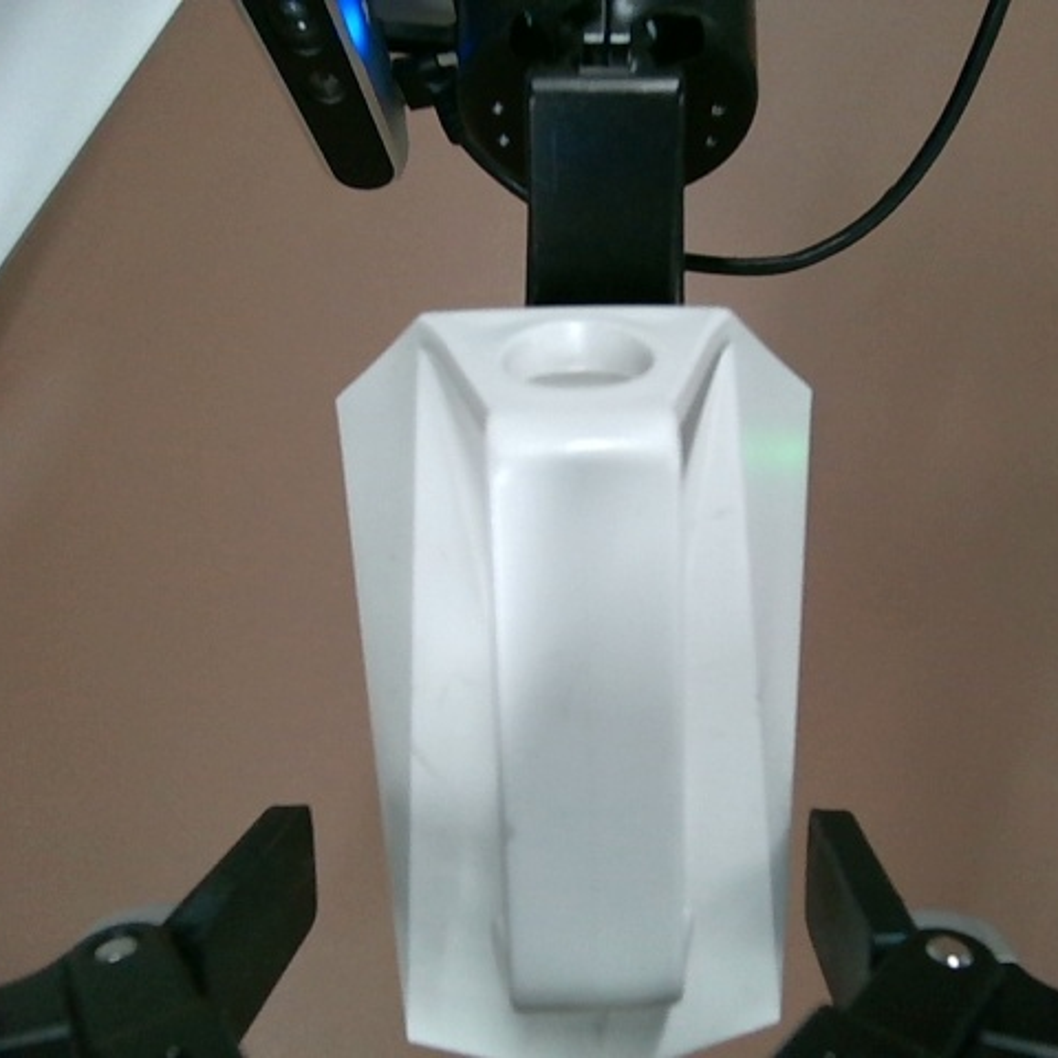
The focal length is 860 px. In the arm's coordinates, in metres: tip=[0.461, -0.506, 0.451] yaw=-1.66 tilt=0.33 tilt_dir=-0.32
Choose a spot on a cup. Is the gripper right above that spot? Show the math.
Cup: pixel (583, 660)
Spot straight below the gripper: (559, 861)
Error right in the image: about 0.003 m
Error up in the image: about 0.033 m
Image right, in the arm's axes = (cos(yaw), sin(yaw)) = (cos(-1.66), sin(-1.66)) = (-0.089, -0.996)
Image up, in the arm's axes = (-sin(yaw), cos(yaw)) = (0.996, -0.089)
Move = error right * image right + error up * image up = 0.003 * (-0.089, -0.996) + 0.033 * (0.996, -0.089) = (0.033, -0.006) m
New position = tip + move = (0.461, -0.506) + (0.033, -0.006) = (0.494, -0.512) m
Distance to move = sqrt(0.033^2 + (-0.006)^2) = 0.034 m
Lined up (within 0.02 m)? 0.034 >= 0.02, so no
